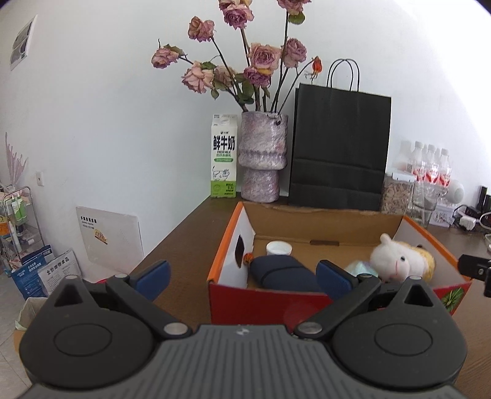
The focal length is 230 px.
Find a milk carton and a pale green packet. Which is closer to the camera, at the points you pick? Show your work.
Milk carton: at (224, 160), depth ≈ 62.2 cm
Pale green packet: at (357, 267), depth ≈ 23.8 cm
Depths: 23.8 < 62.2
Closer: pale green packet
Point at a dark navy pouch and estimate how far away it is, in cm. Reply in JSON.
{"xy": [282, 273], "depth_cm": 26.2}
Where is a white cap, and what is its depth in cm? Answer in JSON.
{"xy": [277, 248], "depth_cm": 36.6}
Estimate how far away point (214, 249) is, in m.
0.393
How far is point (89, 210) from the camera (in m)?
0.921
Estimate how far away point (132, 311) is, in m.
0.067
